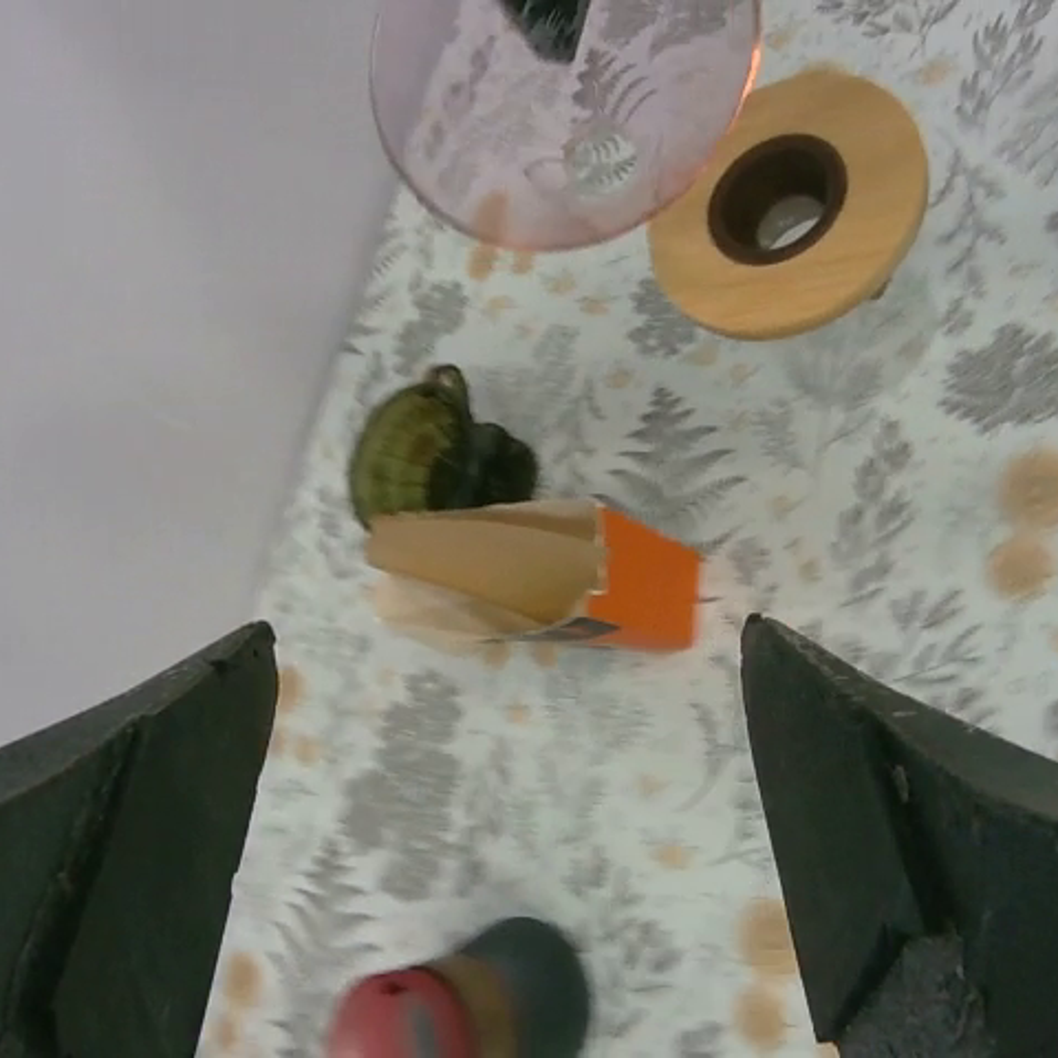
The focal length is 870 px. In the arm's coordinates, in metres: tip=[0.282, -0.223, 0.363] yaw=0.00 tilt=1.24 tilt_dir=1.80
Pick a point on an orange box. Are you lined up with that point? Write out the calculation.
Orange box: at (556, 571)
Where the gripper would land if lowered straight down: (905, 743)
Error right in the picture ≈ -0.119 m
Error up in the picture ≈ 0.077 m
Picture right, in the arm's axes = (cos(yaw), sin(yaw)) = (cos(0.00), sin(0.00)) = (1.000, 0.000)
Picture up, in the arm's axes = (-sin(yaw), cos(yaw)) = (0.000, 1.000)
Move = error right × picture right + error up × picture up = -0.119 × (1.000, 0.000) + 0.077 × (0.000, 1.000) = (-0.119, 0.077) m
New position = tip + move = (0.282, -0.223) + (-0.119, 0.077) = (0.163, -0.146) m
Length of the move = √((-0.119)² + 0.077²) = 0.142 m
Lined up (within 0.02 m)? 0.142 ≥ 0.02, so no
